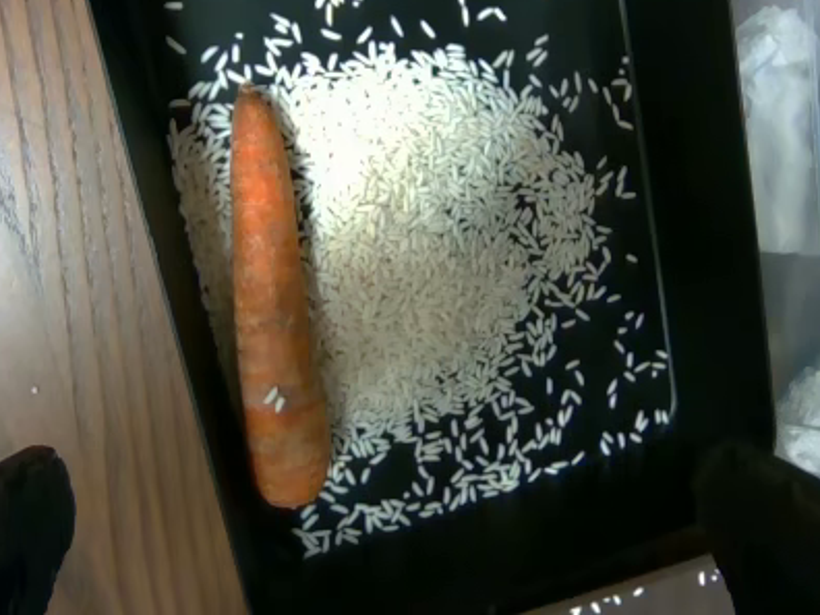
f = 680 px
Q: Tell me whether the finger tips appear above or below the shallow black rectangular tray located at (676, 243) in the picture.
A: below
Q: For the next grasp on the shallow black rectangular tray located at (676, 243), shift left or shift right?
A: right
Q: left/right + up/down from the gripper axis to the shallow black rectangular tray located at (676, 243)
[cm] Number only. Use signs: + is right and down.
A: [11.2, 3.9]
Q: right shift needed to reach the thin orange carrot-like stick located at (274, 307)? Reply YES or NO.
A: NO
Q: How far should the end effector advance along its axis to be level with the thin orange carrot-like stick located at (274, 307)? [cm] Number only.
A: 10.3
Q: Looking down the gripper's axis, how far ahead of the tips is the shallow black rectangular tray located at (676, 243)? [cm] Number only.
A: 15.7
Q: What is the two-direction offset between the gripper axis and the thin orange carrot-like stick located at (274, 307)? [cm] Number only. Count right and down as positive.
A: [-3.1, 3.4]
